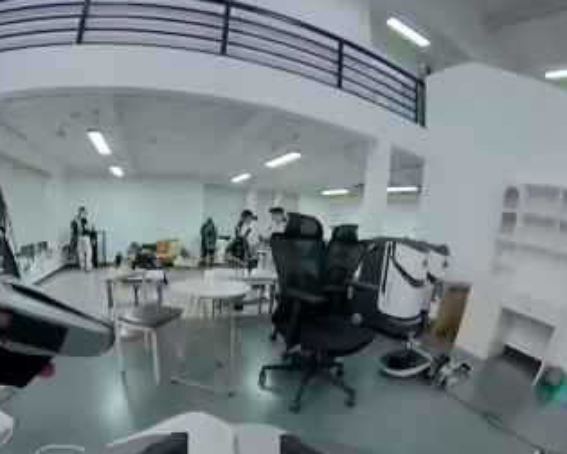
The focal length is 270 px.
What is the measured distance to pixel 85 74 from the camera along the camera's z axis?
2089 millimetres

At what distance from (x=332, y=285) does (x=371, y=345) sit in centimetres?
83.3

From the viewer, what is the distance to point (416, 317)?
2756 mm

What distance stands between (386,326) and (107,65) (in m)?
3.77

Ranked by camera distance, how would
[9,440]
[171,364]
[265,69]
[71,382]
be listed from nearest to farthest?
[9,440]
[71,382]
[171,364]
[265,69]

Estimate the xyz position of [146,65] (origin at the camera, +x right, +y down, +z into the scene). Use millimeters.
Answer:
(-1206, -1598, 2328)

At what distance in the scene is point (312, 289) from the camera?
1775mm

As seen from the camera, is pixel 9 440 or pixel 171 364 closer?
pixel 9 440

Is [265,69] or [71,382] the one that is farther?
[265,69]

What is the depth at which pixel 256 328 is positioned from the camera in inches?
98.53

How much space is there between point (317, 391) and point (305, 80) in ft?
10.04

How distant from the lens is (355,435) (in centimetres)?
115.1

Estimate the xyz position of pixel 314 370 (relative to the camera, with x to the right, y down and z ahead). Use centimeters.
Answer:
(21.9, 89.4, 157.1)

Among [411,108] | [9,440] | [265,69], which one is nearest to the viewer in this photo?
[9,440]

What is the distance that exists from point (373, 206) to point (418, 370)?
84.82 inches

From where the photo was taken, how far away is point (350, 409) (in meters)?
1.37

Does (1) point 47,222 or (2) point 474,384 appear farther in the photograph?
(1) point 47,222

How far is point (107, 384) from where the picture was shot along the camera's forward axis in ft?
4.10

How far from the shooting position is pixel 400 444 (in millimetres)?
1104

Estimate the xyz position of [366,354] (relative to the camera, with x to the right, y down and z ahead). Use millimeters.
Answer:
(762, 1072, 2191)

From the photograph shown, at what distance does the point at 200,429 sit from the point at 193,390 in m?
0.95

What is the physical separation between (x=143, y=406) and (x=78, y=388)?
46.7 cm

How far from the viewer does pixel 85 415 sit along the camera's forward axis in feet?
3.09
